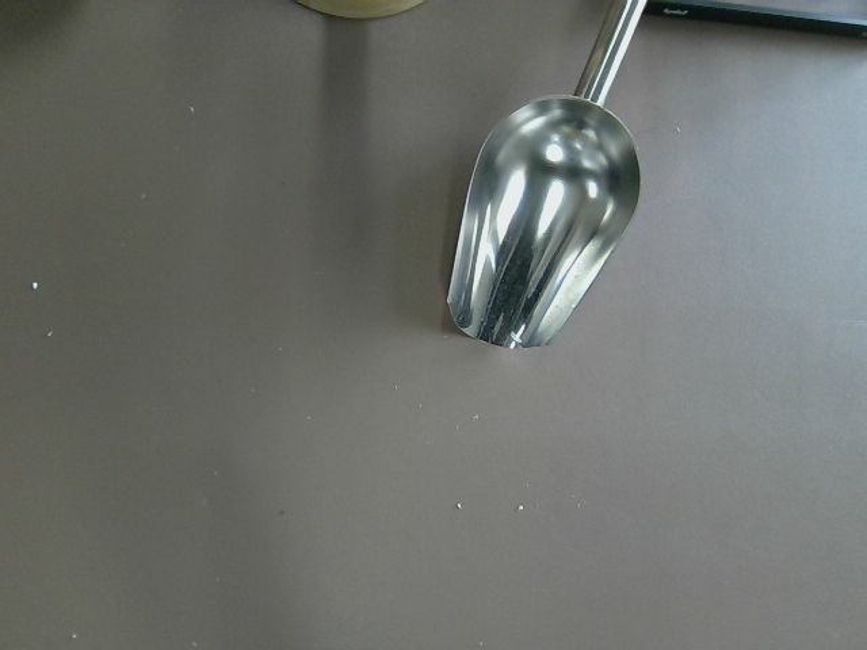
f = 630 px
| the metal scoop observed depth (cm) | 36.5 |
